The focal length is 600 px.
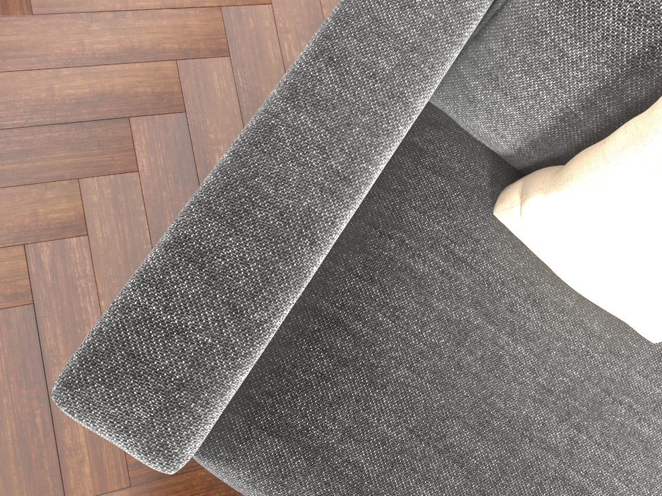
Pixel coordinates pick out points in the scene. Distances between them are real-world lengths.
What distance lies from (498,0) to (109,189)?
931 millimetres

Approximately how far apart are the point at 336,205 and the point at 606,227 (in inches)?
21.1

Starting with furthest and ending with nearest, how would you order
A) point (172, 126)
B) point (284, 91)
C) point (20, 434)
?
point (172, 126) → point (20, 434) → point (284, 91)

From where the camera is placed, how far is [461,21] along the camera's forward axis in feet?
3.14

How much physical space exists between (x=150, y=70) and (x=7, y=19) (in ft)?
1.09

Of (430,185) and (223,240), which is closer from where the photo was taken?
(223,240)

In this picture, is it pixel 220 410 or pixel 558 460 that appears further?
pixel 558 460

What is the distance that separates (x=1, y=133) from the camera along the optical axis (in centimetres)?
136

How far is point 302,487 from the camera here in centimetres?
105

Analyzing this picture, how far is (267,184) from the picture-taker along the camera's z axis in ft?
2.71

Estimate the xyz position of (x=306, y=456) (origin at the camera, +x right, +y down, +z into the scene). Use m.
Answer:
(-0.04, 0.37, 1.05)

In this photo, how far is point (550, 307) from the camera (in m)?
1.22

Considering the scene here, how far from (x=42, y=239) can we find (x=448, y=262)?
900 mm

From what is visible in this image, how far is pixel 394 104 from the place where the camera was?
90 centimetres

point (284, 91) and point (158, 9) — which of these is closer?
point (284, 91)

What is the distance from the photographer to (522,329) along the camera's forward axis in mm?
1193

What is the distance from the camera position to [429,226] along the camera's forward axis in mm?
1180

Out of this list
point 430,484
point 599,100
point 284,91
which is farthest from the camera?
point 430,484

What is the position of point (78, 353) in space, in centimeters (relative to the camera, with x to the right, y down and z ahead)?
(-32, 13, 74)

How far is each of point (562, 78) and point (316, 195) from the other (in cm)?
51

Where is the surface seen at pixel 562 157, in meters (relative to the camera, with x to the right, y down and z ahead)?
(0.44, -0.17, 1.14)

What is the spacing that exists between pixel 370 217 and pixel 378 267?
10 centimetres

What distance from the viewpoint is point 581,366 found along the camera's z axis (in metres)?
1.21
